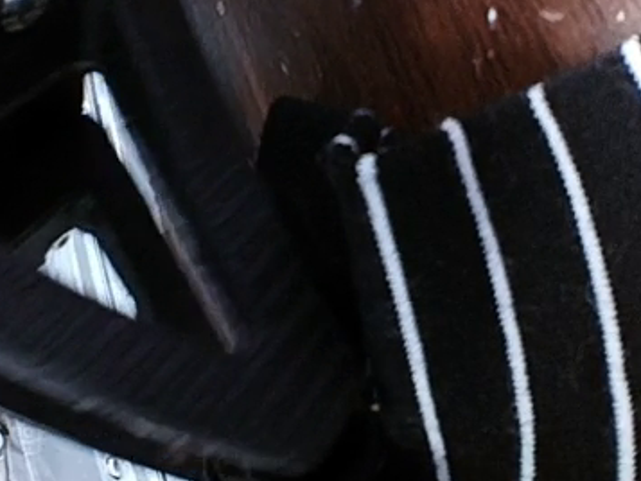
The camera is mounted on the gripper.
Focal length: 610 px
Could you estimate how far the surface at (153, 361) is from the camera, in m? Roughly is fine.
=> 0.06 m.
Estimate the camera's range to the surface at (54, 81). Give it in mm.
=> 74 mm.
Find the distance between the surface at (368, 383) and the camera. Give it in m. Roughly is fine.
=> 0.08 m.
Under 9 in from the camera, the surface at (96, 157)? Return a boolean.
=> True
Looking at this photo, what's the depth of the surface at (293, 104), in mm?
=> 93 mm.
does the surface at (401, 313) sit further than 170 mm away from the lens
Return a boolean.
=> False
